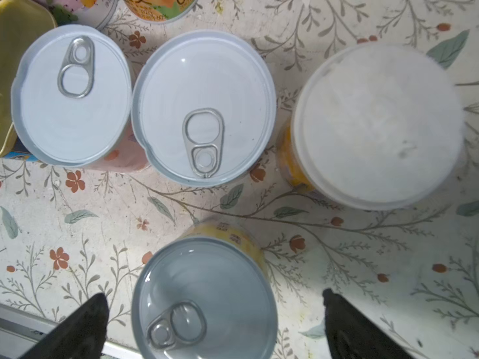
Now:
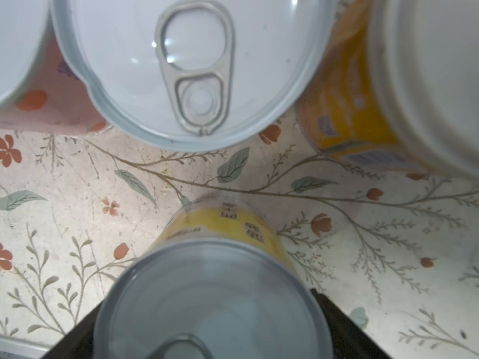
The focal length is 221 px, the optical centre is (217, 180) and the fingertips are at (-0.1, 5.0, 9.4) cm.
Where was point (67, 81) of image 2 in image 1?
[130, 144]
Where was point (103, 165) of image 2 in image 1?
[140, 193]
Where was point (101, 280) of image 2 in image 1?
[130, 280]
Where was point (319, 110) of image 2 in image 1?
[284, 162]
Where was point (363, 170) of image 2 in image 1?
[327, 203]
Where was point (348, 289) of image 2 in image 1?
[320, 297]
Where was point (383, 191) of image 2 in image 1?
[343, 219]
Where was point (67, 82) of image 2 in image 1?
[130, 144]
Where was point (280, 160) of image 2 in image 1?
[265, 194]
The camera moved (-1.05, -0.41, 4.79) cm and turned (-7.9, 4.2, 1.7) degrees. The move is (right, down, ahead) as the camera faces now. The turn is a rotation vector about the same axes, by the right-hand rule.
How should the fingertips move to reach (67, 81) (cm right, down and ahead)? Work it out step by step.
Same point in image 1: (130, 144)
Lens distortion: small
Without the rotation = (130, 144) rotated by (7.9, -4.2, -1.7) degrees = (106, 113)
Disparity in x = 106 - 67 = 39 px
Pixels from centre = 106 - 217 = -111 px
Depth = (focal length * move right - pixels from centre * move ahead) / disparity = (221 * (-1.05) - (-111) * 4.79) / 39 = (-232.05 - (-531.69)) / 39 = 299.64 / 39 = 7.7 cm
Right of the camera: about -5.2 cm
Down from the camera: about -3.2 cm
Offset = (right, down, depth) - fingertips = (-5.2, -3.2, 7.7) - (-0.1, 5.0, 9.4) = (-5.1, -8.2, -1.7) cm
Is that point where the fingertips would close? no
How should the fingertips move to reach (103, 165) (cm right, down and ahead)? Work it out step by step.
Same point in image 1: (140, 193)
Lens distortion: small
Without the rotation = (140, 193) rotated by (7.9, -4.2, -1.7) degrees = (121, 165)
Disparity in x = 121 - 103 = 18 px
Pixels from centre = 121 - 217 = -96 px
Depth = (focal length * move right - pixels from centre * move ahead) / disparity = (221 * (-1.05) - (-96) * 4.79) / 18 = (-232.05 - (-459.84)) / 18 = 227.79 / 18 = 12.7 cm
Right of the camera = (x - centre x) * depth / focal length = (103 - 217) * 12.7 / 221 = -6.6 cm
Down from the camera = (y - centre y) * depth / focal length = (165 - 180) * 12.7 / 221 = -0.9 cm
Offset = (right, down, depth) - fingertips = (-6.6, -0.9, 12.7) - (-0.1, 5.0, 9.4) = (-6.5, -5.9, 3.3) cm
Is that point where the fingertips would close? no
